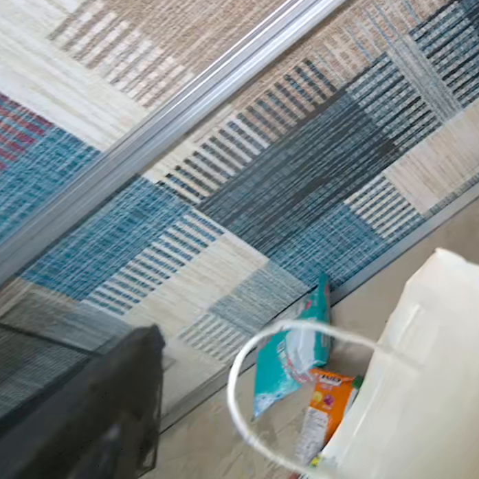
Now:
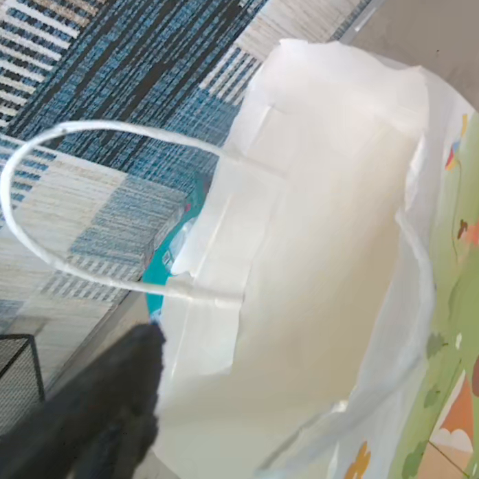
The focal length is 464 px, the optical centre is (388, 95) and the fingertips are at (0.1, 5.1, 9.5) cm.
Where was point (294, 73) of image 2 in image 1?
[445, 278]
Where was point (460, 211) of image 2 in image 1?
out of view
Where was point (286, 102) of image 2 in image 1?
[432, 300]
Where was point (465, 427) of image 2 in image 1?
out of view
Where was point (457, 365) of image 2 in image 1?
out of view
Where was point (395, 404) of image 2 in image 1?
out of view
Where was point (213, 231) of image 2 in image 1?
[359, 421]
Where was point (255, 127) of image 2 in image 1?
[405, 323]
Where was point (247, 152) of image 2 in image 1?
[396, 346]
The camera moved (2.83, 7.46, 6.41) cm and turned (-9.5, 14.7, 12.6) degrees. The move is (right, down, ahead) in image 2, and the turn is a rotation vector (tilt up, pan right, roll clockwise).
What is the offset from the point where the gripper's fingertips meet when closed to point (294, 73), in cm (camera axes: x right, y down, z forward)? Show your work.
Match in image 1: (445, 278)
Lens distortion: small, but non-square pixels can throw off triangulation
Estimated depth ≈ 27.9 cm
Right of the camera = (x - centre x) * depth / focal length = (294 - 388) * 27.9 / 464 = -5.7 cm
Down from the camera = (y - centre y) * depth / focal length = (73 - 95) * 27.9 / 464 = -1.3 cm
Offset = (right, down, depth) - fingertips = (-5.7, -1.3, 27.9) - (0.1, 5.1, 9.5) = (-5.8, -6.4, 18.4) cm
If I closed now, would that point be between the fingertips? no
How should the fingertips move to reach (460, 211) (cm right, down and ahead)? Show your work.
Match in image 1: out of view, so can't triangulate
Estimated depth ≈ 26.2 cm
Right of the camera ≈ 4.1 cm
Down from the camera ≈ 6.1 cm
Offset = (right, down, depth) - fingertips = (4.1, 6.1, 26.2) - (0.1, 5.1, 9.5) = (4.0, 1.0, 16.7) cm
If I closed now, would that point be between the fingertips? no
